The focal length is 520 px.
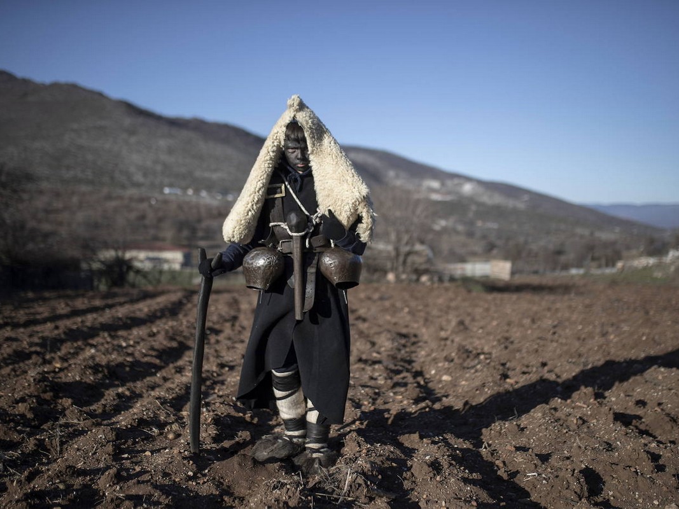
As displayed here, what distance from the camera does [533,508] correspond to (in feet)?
9.46

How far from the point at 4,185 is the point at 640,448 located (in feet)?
52.9

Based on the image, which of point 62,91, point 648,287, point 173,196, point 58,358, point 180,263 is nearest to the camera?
point 58,358

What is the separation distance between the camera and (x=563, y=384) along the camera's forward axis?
5090mm

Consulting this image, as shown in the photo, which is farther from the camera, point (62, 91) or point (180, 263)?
point (62, 91)

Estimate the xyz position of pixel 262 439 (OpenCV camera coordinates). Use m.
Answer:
(-0.52, 1.26, 3.52)

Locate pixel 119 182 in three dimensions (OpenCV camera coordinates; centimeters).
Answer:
(-2080, -684, 4913)

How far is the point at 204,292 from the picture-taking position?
3.36 m

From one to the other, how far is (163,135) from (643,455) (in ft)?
249

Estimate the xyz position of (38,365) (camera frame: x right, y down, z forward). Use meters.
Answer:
(-3.14, 1.16, 5.41)

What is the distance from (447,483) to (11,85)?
71.1 meters

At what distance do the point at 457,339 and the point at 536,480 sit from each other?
452cm

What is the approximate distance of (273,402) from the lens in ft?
12.3

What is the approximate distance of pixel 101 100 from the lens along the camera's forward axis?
7575 cm

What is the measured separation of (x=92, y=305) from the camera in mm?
10118

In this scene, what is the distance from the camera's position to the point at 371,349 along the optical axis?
7.24 meters

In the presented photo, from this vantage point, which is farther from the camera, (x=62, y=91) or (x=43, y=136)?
(x=62, y=91)

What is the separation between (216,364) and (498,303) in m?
7.13

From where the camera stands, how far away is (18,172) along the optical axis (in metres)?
15.4

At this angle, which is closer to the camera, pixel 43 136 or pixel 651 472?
pixel 651 472

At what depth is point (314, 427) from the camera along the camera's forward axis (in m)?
3.42

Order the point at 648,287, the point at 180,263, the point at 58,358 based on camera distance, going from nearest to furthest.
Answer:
the point at 58,358 < the point at 648,287 < the point at 180,263

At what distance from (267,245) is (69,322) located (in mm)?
5794
